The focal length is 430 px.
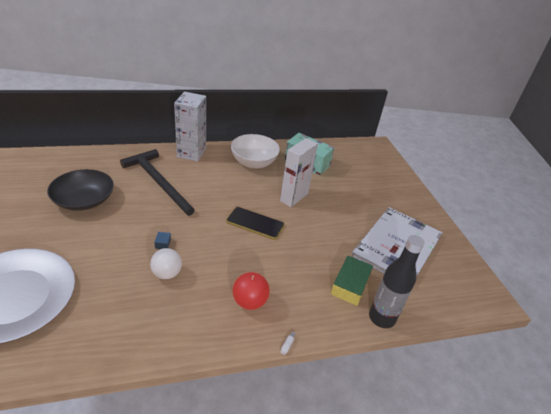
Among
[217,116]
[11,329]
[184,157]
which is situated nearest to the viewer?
[11,329]

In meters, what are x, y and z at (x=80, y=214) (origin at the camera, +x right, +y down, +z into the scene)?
(-0.488, 0.018, 1.076)

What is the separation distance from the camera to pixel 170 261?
2.987ft

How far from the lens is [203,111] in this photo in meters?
1.248

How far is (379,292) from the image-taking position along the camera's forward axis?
87.4 cm

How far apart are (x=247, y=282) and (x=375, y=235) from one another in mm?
403

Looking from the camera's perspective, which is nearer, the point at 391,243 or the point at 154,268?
the point at 154,268

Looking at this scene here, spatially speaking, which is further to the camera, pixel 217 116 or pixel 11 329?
pixel 217 116

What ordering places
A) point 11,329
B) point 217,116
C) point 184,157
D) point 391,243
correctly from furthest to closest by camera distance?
point 217,116 → point 184,157 → point 391,243 → point 11,329

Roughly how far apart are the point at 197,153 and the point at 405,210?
62.8cm

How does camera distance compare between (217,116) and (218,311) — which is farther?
(217,116)

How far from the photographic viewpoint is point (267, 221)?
1.116 meters

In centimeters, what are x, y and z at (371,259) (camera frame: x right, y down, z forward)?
(23.4, 12.7, 104.3)

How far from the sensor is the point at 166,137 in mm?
1454

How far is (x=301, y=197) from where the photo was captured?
1.207 m

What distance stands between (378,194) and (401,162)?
0.709 ft

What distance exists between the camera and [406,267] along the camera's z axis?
2.654 ft

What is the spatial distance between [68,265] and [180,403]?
95.2 cm

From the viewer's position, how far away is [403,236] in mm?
1119

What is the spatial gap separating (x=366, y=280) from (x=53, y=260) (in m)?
0.689

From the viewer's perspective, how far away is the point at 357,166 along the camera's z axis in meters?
1.377

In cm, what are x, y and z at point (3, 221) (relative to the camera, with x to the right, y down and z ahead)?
(-65.1, 3.4, 102.9)

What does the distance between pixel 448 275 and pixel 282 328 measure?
0.447 m
